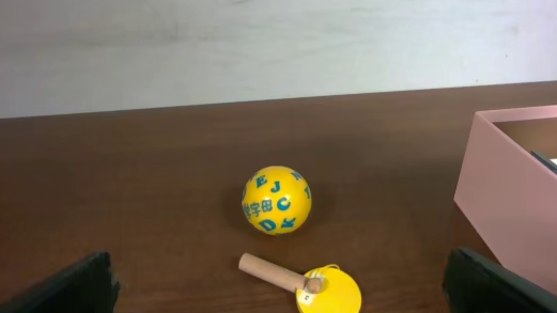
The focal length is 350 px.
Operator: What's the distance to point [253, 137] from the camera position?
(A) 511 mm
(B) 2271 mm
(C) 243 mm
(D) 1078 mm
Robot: A
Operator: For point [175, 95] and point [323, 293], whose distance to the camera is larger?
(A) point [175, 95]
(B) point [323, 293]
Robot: A
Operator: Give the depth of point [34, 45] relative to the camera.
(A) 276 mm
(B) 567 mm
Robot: B
